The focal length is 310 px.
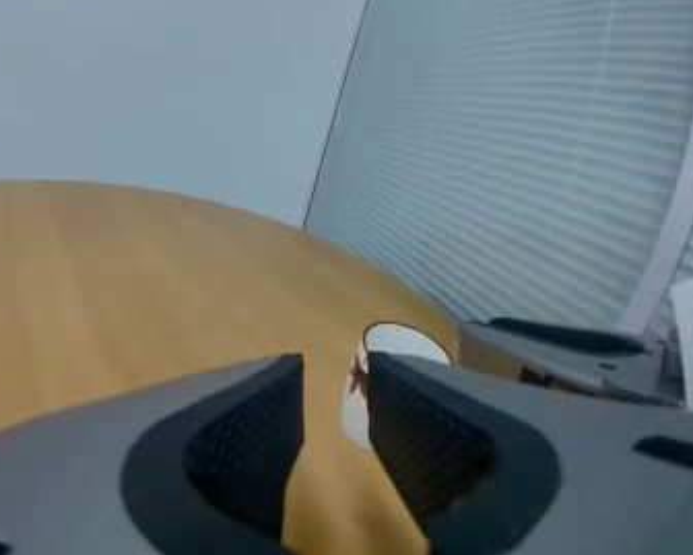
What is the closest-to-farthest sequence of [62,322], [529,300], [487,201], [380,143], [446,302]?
[62,322], [529,300], [487,201], [446,302], [380,143]

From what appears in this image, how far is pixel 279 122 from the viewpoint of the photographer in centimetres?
108.8

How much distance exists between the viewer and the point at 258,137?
1093 mm

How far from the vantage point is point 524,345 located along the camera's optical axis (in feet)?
0.444

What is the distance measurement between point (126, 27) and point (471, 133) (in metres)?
1.314

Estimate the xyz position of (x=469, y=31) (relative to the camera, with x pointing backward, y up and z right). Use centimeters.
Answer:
(-52.8, 53.2, 28.7)

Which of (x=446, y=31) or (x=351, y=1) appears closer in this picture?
(x=446, y=31)

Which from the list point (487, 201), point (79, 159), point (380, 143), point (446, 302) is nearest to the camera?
point (487, 201)

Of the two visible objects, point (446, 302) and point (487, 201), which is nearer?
point (487, 201)

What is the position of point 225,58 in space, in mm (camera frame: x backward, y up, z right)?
(-935, 819, -465)

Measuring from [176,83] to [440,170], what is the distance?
1055mm

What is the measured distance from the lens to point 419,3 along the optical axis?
655 mm

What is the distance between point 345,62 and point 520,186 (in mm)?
923

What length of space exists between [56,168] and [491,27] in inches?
63.28

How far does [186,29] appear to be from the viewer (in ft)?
2.811

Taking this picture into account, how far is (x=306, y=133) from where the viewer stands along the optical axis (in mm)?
1117

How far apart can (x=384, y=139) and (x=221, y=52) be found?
75.6 centimetres

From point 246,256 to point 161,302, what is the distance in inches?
7.21

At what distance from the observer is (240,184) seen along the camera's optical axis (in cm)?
116.5

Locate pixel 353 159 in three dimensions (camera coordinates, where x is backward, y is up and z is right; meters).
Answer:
(-0.948, 0.378, 0.026)

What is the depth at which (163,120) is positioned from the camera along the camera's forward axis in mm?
996

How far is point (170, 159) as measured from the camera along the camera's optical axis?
106.9cm
